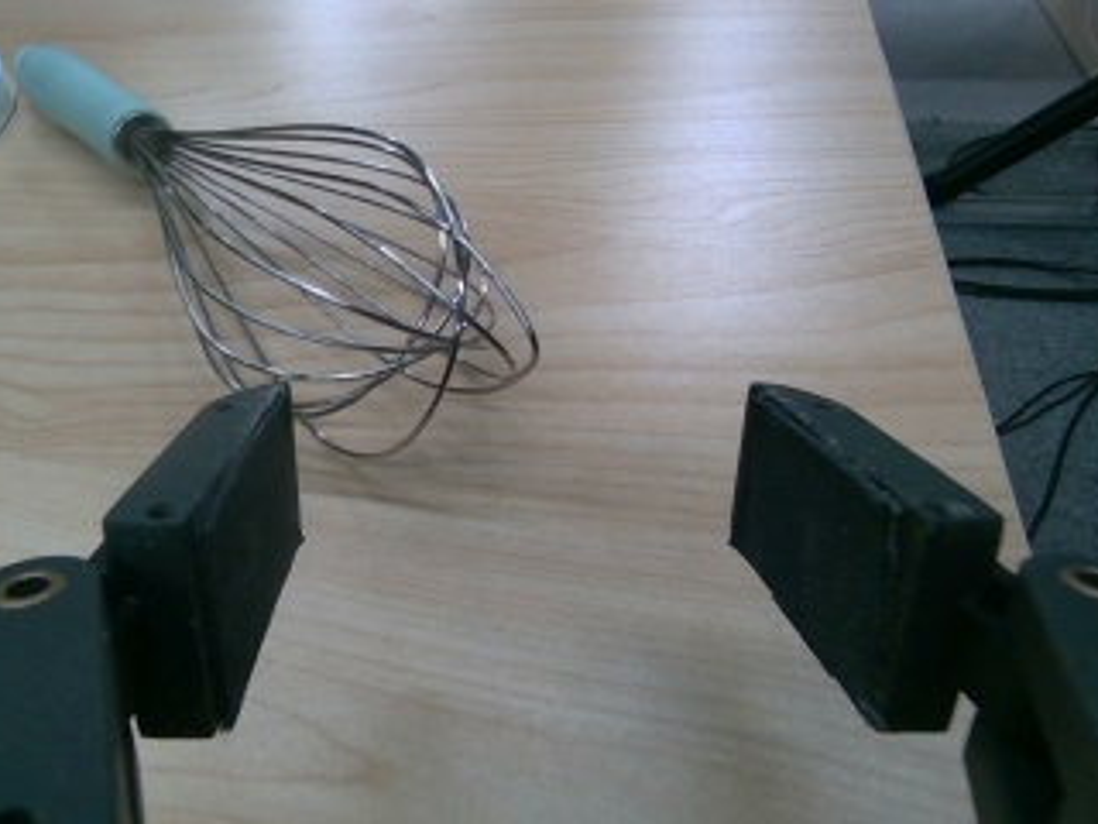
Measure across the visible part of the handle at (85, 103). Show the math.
Real size ≈ 2.3 cm
Edges: (66, 130), (107, 75)
Size in the image = sqrt((107 - 66)^2 + (130 - 75)^2) = 69 px
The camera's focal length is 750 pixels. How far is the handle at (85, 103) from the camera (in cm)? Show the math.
Depth = focal length * real size / size in the image = 750 * 2.3 / 69 = 25.0 cm
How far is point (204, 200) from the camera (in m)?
0.23
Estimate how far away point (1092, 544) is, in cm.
93.6
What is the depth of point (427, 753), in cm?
11.7
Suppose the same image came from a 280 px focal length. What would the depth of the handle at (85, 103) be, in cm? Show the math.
Depth = focal length * real size / size in the image = 280 * 2.3 / 69 = 9.3 cm
